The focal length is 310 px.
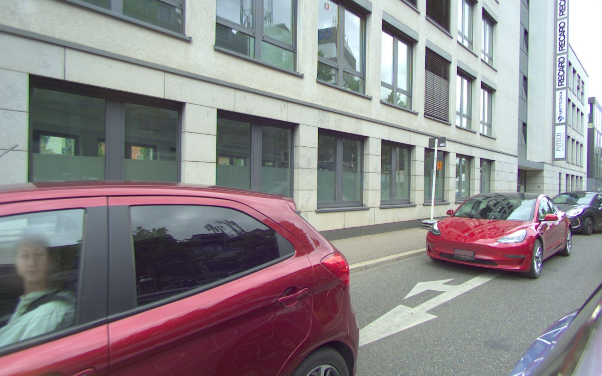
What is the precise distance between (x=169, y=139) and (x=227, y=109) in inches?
48.5

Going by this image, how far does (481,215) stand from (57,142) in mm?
7578

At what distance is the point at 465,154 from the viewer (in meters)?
13.9

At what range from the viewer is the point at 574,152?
3007 centimetres

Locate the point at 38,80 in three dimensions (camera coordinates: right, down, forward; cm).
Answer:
(-364, -140, 438)

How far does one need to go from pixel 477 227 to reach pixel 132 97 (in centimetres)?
643

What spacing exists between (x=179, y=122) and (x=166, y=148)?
52 cm

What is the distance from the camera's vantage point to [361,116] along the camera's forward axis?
8.73 meters

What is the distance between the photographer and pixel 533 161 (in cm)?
2054

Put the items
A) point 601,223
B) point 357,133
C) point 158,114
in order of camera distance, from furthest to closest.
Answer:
point 601,223 > point 357,133 > point 158,114

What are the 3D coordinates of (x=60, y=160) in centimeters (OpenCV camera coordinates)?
(-347, -34, 456)

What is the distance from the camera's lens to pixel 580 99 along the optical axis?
104 ft

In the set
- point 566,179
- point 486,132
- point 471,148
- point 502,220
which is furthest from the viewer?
point 566,179

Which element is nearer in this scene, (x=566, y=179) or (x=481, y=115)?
(x=481, y=115)

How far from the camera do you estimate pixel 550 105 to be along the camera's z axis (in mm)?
23496

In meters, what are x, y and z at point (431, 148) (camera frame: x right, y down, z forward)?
(5.13, -1.33, 11.84)

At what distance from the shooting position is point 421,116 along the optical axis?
1094cm

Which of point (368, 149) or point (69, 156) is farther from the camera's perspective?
point (368, 149)

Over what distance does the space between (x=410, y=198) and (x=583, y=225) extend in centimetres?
571

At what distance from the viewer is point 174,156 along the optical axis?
5.63m

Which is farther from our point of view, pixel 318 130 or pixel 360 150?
pixel 360 150

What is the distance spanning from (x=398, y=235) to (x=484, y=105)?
10.2 meters

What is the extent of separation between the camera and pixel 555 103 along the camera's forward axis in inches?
968
